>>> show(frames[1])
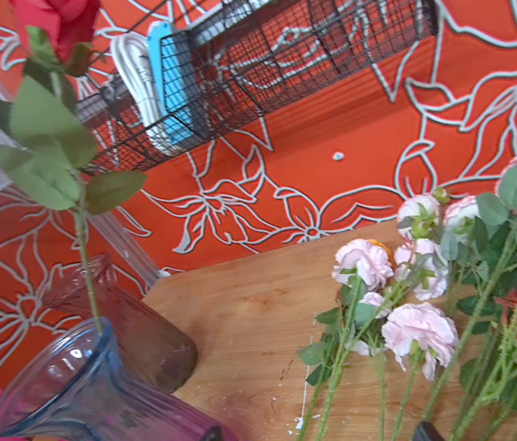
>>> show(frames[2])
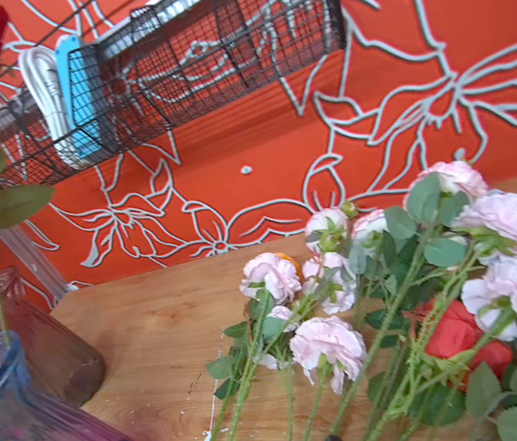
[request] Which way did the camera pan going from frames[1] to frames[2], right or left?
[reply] Right
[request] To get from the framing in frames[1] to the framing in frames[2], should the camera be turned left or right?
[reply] Right
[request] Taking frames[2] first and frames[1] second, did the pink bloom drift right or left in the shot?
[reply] Right
